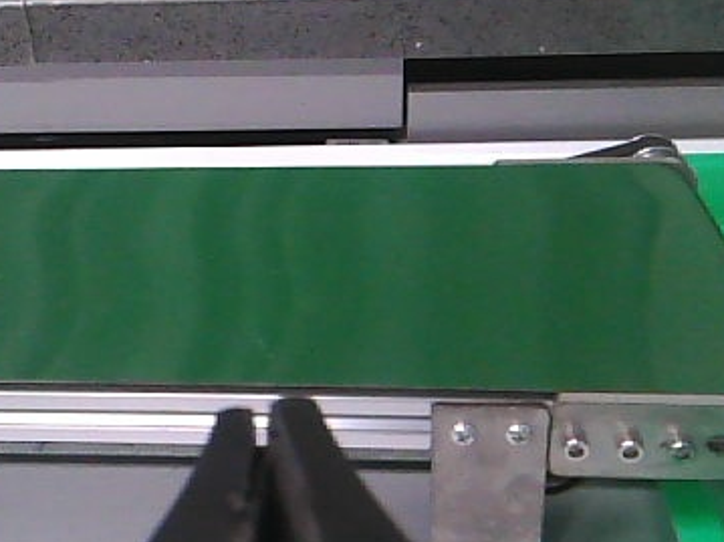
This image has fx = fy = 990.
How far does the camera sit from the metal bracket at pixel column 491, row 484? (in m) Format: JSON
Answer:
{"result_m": 0.307}
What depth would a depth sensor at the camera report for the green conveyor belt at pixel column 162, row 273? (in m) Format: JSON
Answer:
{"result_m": 0.351}
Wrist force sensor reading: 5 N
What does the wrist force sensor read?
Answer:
5 N
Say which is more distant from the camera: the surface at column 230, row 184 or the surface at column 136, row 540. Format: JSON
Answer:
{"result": "surface at column 230, row 184"}
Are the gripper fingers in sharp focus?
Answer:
No, they're blurry
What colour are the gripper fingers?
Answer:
Black
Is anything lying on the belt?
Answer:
No, it's empty
